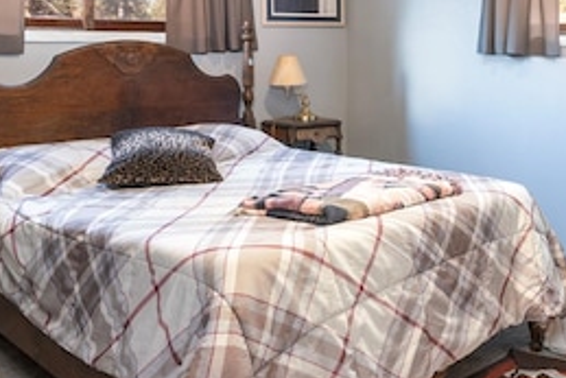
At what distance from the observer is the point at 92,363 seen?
2.12 meters

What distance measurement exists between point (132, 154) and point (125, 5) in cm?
121

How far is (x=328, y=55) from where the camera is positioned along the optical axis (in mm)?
4814

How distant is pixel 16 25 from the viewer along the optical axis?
3.45m

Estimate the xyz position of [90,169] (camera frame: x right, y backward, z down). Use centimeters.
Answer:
(-81, -310, -10)

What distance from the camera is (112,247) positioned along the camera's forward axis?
82.4 inches

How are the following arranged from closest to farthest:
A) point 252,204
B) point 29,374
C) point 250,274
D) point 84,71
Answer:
point 250,274, point 252,204, point 29,374, point 84,71

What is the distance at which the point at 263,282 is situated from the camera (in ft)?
5.89

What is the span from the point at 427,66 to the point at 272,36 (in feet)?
3.43

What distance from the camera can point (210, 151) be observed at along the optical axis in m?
3.32

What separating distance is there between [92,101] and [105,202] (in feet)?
3.37

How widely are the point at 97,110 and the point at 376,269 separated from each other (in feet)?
6.69

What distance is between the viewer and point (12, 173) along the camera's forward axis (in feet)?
9.47

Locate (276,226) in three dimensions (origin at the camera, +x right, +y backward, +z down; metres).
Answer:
(-0.01, -2.12, 0.10)

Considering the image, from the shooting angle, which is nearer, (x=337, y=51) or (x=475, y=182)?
(x=475, y=182)

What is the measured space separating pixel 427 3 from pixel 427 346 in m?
2.81

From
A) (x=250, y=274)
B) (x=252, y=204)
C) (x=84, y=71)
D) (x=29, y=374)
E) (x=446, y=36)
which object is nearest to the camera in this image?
(x=250, y=274)

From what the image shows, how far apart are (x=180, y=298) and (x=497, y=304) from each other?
3.88ft

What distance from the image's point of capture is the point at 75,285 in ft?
7.32

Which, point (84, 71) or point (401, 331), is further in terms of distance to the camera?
point (84, 71)

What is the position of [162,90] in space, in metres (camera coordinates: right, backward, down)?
(-0.63, -3.77, -0.54)

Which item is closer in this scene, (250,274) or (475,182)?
(250,274)

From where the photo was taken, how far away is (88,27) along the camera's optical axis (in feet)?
12.3
